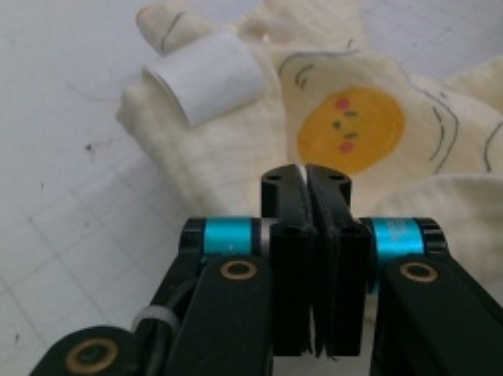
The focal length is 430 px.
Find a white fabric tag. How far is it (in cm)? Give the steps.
Position in the image: (210, 78)
Opposite edges: (172, 97), (252, 57)
Span in the image = √((252 − 172)² + (97 − 57)²) = 89 px
Real span ≈ 3.6 cm
Distance = focal length × real span / span in the image = 430 × 3.6 / 89 = 17.4 cm
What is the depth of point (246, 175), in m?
0.155
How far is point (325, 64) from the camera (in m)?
0.176
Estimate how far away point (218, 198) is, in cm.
14.2
